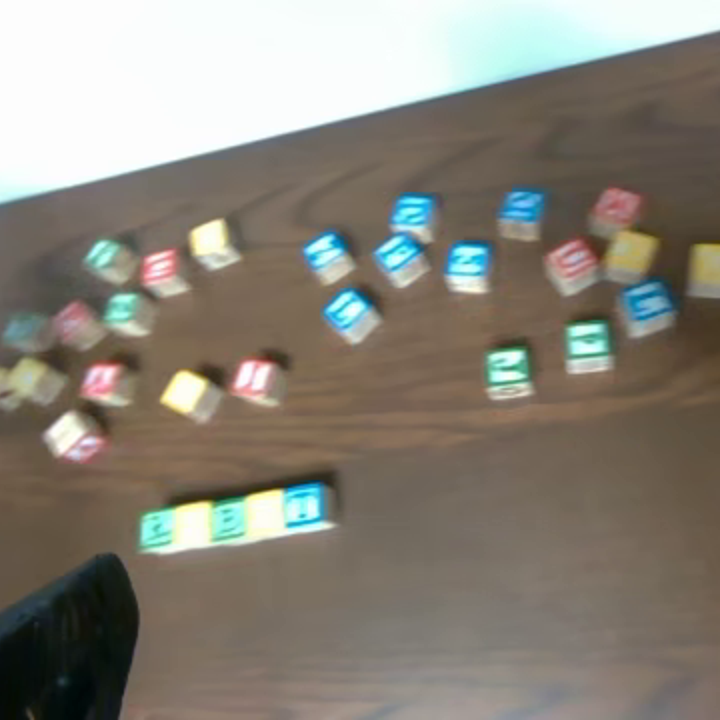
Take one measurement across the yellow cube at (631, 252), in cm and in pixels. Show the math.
True span ≈ 4.0 cm
Endpoints: (619, 281), (639, 233)
Span in the image = √((639 − 619)² + (281 − 233)²) = 52 px
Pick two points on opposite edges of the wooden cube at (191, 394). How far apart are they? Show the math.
True span ≈ 4.3 cm
Endpoints: (170, 384), (216, 407)
Span in the image = √((216 − 170)² + (407 − 384)²) = 51 px
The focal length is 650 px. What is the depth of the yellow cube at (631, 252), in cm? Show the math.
Distance from the camera = focal length × true span / span in the image = 650 × 4.0 / 52 = 50.0 cm
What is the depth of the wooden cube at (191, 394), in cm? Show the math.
Distance from the camera = focal length × true span / span in the image = 650 × 4.3 / 51 = 54.8 cm
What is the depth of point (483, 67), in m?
0.617
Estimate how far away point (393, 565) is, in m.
0.488
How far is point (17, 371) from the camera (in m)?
0.590
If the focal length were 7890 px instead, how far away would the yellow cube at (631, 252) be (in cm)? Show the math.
Distance from the camera = focal length × true span / span in the image = 7890 × 4.0 / 52 = 606.9 cm
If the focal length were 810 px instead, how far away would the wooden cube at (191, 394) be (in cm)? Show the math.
Distance from the camera = focal length × true span / span in the image = 810 × 4.3 / 51 = 68.3 cm
